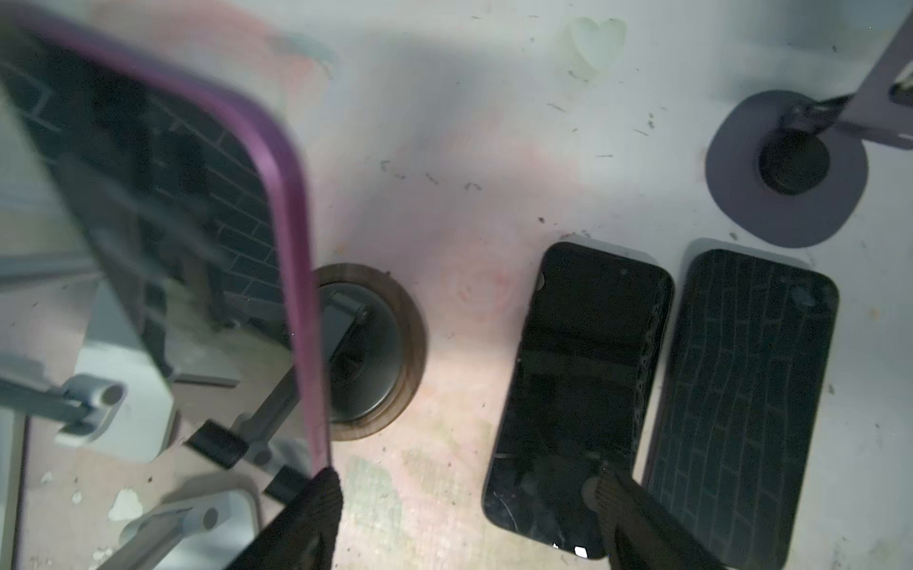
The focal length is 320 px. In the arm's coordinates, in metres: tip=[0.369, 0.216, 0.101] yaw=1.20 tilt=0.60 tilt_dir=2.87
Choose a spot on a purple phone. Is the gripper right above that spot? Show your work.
Purple phone: at (172, 165)
Spot straight below the gripper: (473, 414)
Error right in the image ~ -0.052 m
Error up in the image ~ 0.068 m
Image right, in the arm's axes = (cos(yaw), sin(yaw)) = (cos(1.20), sin(1.20)) = (0.362, 0.932)
Image up, in the arm's axes = (-sin(yaw), cos(yaw)) = (-0.932, 0.362)
Move = error right * image right + error up * image up = -0.052 * (0.362, 0.932) + 0.068 * (-0.932, 0.362) = (-0.082, -0.024) m
New position = tip + move = (0.369, 0.216) + (-0.082, -0.024) = (0.287, 0.192) m
Length of the move = sqrt((-0.082)**2 + (-0.024)**2) = 0.085 m
Lined up (within 0.02 m)? 0.085 >= 0.02, so no
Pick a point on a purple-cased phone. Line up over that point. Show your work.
Purple-cased phone: at (245, 119)
Spot straight below the gripper: (473, 414)
Error right in the image ~ -0.032 m
Error up in the image ~ 0.070 m
Image right, in the arm's axes = (cos(yaw), sin(yaw)) = (cos(1.20), sin(1.20)) = (0.362, 0.932)
Image up, in the arm's axes = (-sin(yaw), cos(yaw)) = (-0.932, 0.362)
Move = error right * image right + error up * image up = -0.032 * (0.362, 0.932) + 0.070 * (-0.932, 0.362) = (-0.077, -0.004) m
New position = tip + move = (0.369, 0.216) + (-0.077, -0.004) = (0.292, 0.212) m
Length of the move = sqrt((-0.077)**2 + (-0.004)**2) = 0.077 m
Lined up before the move (within 0.02 m)? 0.077 >= 0.02, so no
